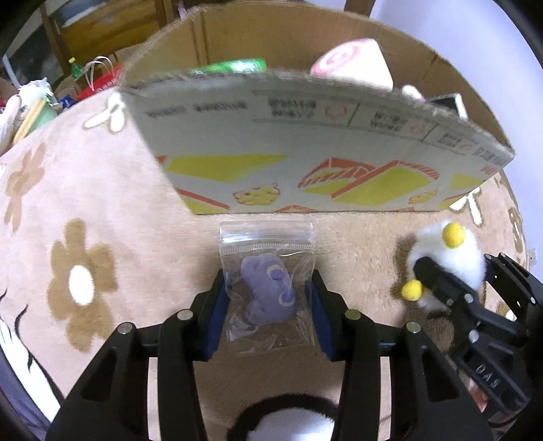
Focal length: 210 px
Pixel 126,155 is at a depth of 14 centimetres.
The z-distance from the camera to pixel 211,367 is 9 centimetres.
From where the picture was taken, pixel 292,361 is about 10 centimetres away.
